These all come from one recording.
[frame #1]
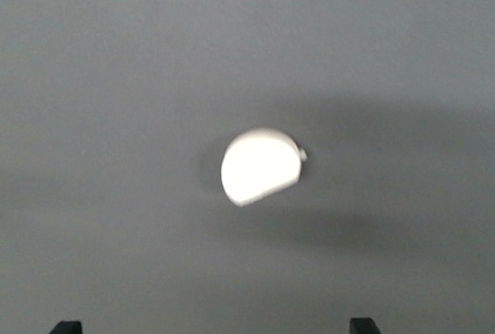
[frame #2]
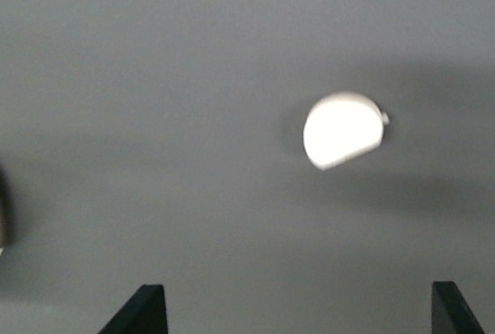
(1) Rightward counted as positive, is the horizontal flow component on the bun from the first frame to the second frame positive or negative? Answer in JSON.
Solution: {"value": "positive"}
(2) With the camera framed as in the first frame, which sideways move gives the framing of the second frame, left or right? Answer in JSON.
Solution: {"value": "left"}
